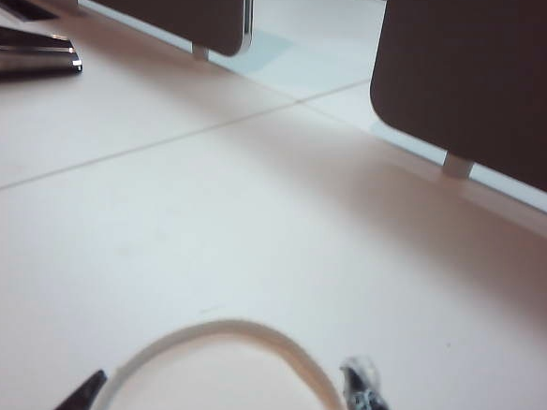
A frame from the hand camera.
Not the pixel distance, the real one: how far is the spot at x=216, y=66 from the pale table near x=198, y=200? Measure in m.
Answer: Looks like 0.33 m.
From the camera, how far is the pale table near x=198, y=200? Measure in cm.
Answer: I'd say 33 cm.
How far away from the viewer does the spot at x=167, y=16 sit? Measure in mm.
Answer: Somewhere near 628 mm.
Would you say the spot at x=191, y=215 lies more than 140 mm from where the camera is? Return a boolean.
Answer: True
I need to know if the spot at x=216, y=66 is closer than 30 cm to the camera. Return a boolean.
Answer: False
